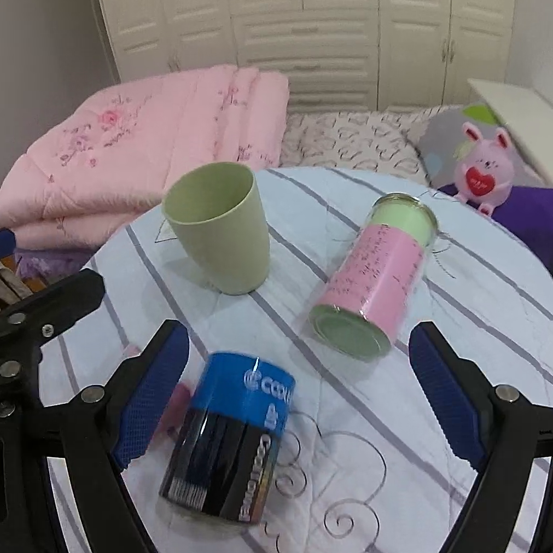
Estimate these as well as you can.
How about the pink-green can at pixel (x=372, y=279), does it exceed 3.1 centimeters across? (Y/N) Y
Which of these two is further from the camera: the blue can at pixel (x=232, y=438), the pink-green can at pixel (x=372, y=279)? the pink-green can
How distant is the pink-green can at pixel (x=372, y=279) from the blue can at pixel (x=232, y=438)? 0.137 meters
